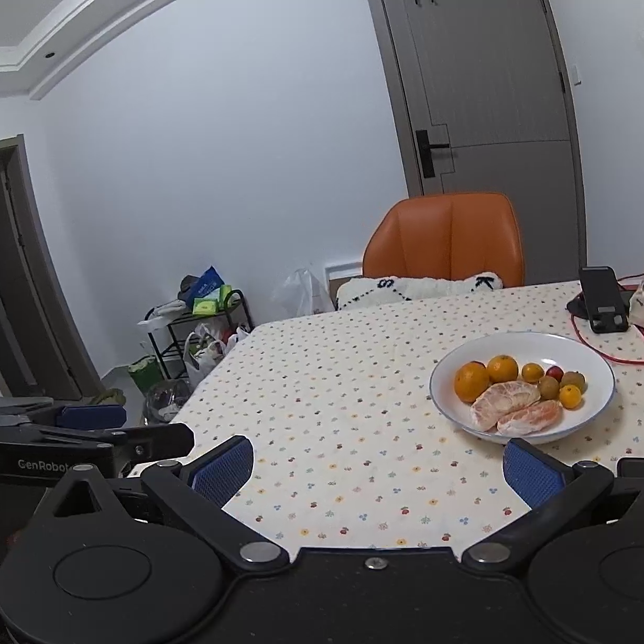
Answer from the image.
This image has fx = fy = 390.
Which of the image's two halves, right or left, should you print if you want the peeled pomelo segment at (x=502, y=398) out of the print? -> Left.
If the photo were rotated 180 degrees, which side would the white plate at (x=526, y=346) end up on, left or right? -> Left.
